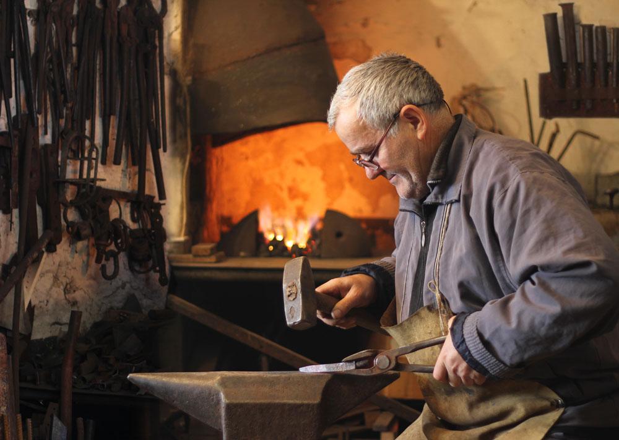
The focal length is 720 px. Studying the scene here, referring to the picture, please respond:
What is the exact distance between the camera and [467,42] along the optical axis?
5496mm

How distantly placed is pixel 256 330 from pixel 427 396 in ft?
10.5

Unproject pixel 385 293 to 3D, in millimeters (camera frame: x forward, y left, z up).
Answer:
(2520, -265, -257)

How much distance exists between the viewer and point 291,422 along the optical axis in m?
1.90

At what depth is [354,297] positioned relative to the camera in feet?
8.00

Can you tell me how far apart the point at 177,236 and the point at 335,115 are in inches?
131

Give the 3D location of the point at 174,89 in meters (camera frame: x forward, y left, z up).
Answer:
(5.36, 1.00, 0.97)

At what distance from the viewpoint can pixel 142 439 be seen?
11.9 ft

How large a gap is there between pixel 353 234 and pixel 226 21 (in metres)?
1.86

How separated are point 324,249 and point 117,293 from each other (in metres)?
1.55

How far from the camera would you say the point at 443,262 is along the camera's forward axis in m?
2.02

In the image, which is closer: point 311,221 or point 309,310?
point 309,310

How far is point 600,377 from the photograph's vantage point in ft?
6.06

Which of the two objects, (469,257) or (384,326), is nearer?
(469,257)

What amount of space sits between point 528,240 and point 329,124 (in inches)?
30.7

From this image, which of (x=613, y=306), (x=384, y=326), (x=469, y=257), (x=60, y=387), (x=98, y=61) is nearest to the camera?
(x=613, y=306)

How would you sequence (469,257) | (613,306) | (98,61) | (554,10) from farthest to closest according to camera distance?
1. (554,10)
2. (98,61)
3. (469,257)
4. (613,306)

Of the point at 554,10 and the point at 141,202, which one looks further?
the point at 554,10

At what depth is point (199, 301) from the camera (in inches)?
199

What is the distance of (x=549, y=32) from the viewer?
5215 millimetres

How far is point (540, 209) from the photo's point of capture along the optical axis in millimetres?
1711

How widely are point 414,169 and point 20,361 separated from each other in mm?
2215

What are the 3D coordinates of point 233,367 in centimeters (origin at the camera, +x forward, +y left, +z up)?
(534, 56, -109)
